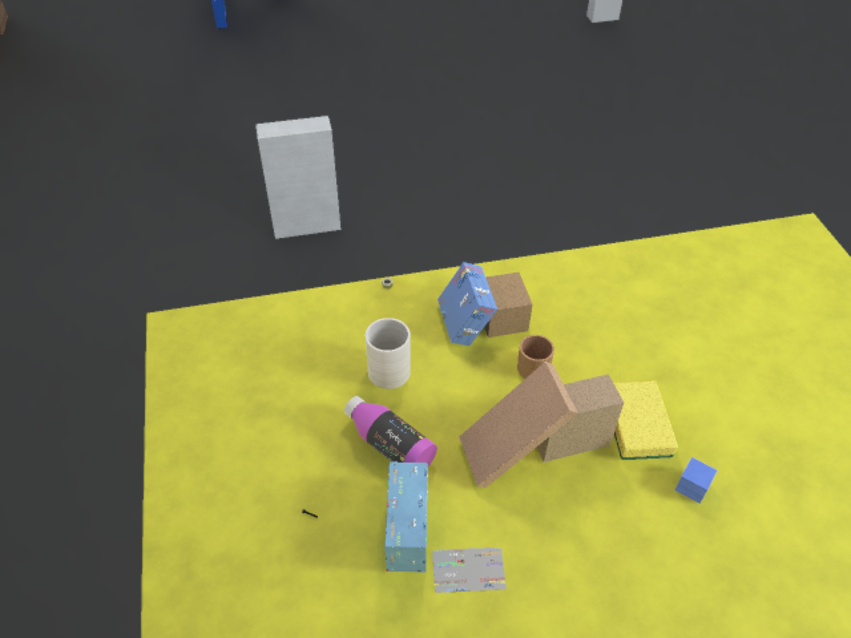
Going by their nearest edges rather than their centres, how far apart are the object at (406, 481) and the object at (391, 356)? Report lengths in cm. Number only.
16
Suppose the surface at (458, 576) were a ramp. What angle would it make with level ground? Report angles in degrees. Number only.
0
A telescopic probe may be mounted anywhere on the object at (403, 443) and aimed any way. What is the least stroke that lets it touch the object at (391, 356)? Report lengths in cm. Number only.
5
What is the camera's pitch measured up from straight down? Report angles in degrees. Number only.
42
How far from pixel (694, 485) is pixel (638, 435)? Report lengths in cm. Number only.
10
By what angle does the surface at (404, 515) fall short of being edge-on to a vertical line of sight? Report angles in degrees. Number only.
90
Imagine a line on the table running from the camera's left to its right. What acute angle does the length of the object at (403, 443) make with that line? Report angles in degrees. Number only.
42
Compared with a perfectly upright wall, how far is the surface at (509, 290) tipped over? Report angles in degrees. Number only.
90
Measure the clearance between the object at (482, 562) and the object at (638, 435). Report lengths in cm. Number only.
22
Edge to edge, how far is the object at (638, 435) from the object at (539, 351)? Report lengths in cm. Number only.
8
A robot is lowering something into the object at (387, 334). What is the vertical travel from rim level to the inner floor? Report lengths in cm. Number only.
8
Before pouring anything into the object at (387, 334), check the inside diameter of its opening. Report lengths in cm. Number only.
6
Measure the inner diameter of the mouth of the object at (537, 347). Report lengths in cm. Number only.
4
